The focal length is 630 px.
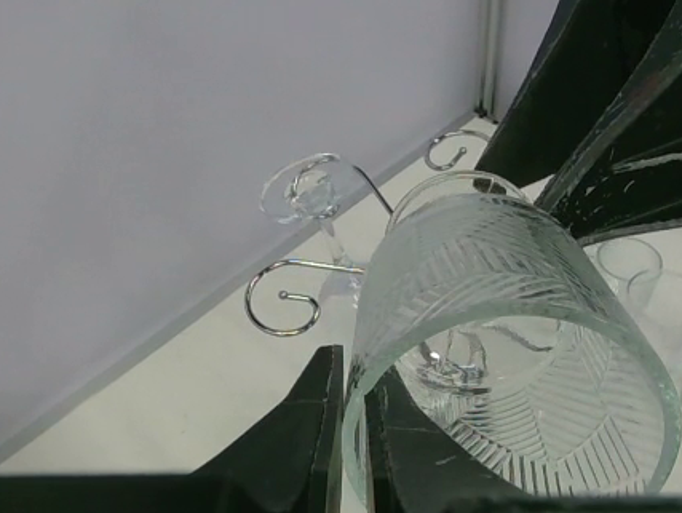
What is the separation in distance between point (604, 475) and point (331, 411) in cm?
7.7

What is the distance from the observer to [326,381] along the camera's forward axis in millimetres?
119

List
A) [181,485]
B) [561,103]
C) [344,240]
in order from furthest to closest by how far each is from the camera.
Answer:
1. [344,240]
2. [561,103]
3. [181,485]

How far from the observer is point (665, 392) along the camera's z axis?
4.77 inches

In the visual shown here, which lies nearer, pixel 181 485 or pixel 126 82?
pixel 181 485

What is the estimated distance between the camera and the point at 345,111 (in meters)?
0.88

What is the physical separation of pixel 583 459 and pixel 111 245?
65.2 centimetres

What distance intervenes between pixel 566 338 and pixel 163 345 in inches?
27.13

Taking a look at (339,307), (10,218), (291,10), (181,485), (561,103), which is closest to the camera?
(181,485)

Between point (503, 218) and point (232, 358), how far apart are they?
0.65m

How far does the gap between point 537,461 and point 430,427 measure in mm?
79

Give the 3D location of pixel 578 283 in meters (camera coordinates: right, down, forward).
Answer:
(0.050, 0.006, 0.131)

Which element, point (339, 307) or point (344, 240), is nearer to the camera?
point (339, 307)

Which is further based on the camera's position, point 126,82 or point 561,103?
point 126,82

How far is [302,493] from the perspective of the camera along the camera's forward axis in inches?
2.62

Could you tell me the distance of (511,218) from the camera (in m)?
0.16

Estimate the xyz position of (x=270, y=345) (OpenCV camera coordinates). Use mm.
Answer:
(-87, 112, 773)

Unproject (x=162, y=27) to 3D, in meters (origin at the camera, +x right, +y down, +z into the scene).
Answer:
(-0.180, -0.229, 0.639)

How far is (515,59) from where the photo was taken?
40.54 inches

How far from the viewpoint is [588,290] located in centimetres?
13.0

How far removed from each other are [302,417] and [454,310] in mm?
39

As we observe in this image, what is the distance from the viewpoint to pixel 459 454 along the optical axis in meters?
0.08

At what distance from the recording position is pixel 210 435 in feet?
2.27
